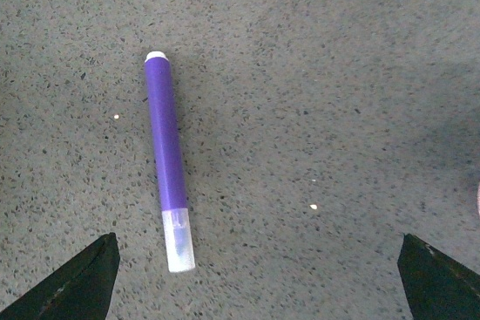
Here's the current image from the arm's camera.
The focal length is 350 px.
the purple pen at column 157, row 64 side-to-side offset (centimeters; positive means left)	4.9
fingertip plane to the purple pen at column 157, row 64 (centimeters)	13.7
